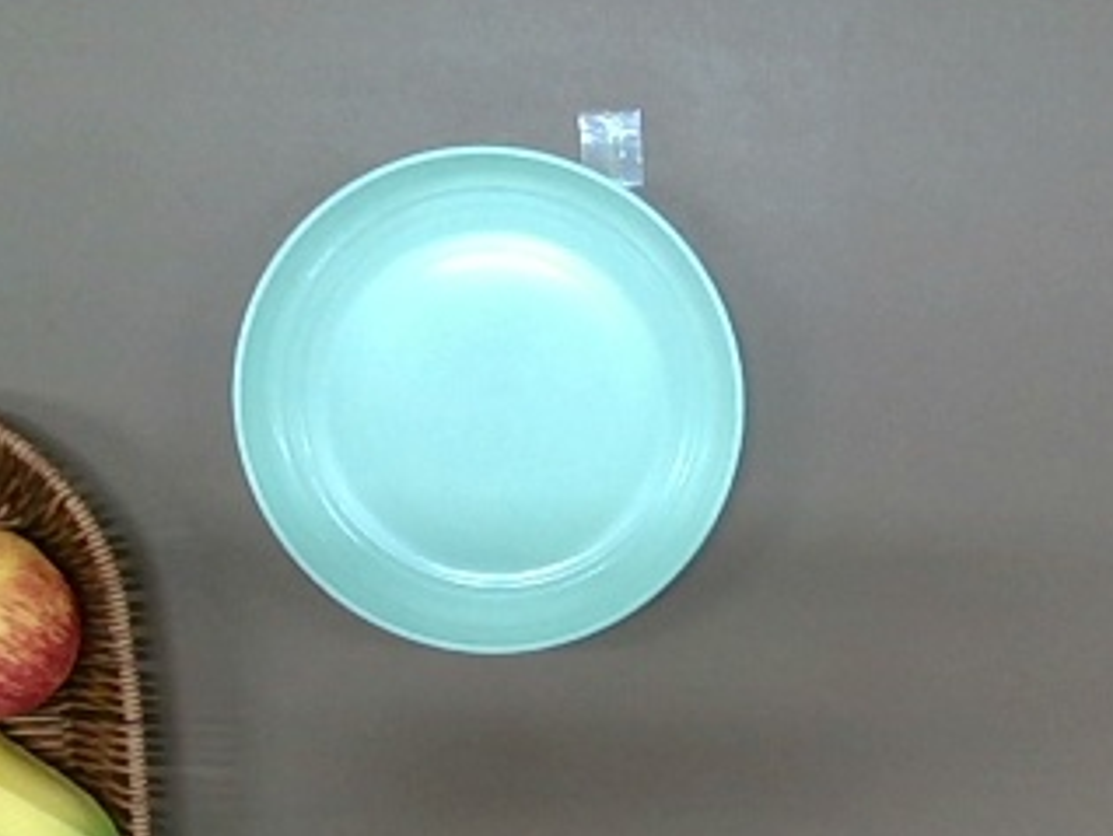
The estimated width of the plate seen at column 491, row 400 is 7.9 in.
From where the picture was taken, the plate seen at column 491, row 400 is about 21.6 in away.
